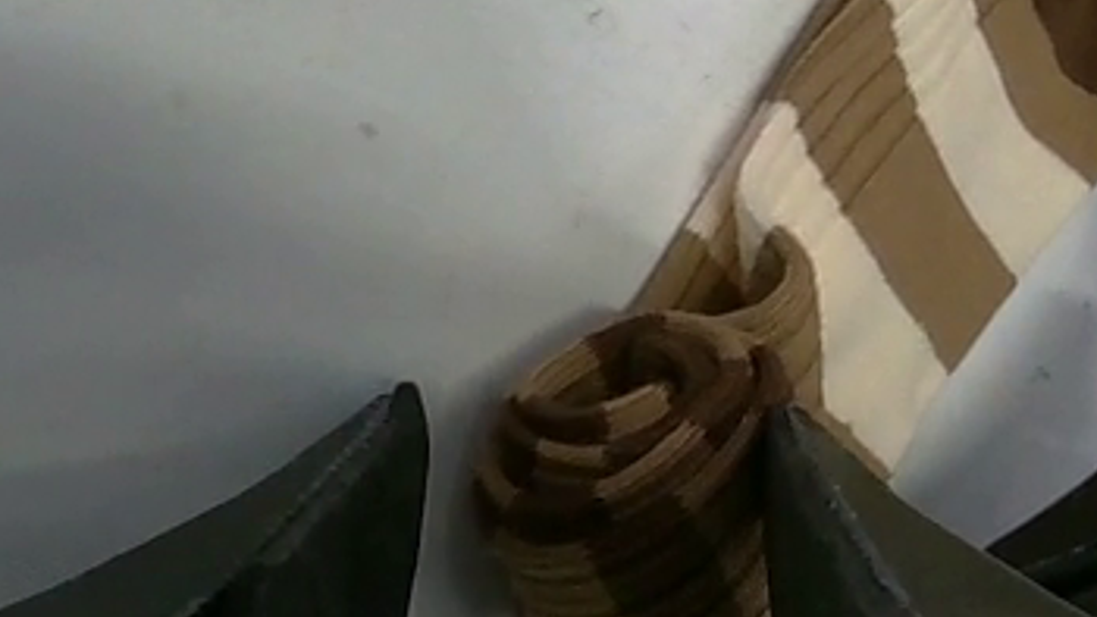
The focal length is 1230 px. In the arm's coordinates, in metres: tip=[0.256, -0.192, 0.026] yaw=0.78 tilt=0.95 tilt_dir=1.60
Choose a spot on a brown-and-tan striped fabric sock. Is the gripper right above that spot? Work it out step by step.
Brown-and-tan striped fabric sock: at (995, 45)
Spot straight below the gripper: (582, 423)
Gap right in the image: about 0.089 m
Gap up in the image: about 0.043 m
Image right, in the arm's axes = (cos(yaw), sin(yaw)) = (cos(0.78), sin(0.78)) = (0.711, 0.703)
Image up, in the arm's axes = (-sin(yaw), cos(yaw)) = (-0.703, 0.711)
Move = gap right * image right + gap up * image up = 0.089 * (0.711, 0.703) + 0.043 * (-0.703, 0.711) = (0.033, 0.093) m
Target = tip + move = (0.256, -0.192) + (0.033, 0.093) = (0.289, -0.099) m
Distance to move = sqrt(0.033^2 + 0.093^2) = 0.099 m
Lined up (within 0.02 m)? 0.099 >= 0.02, so no
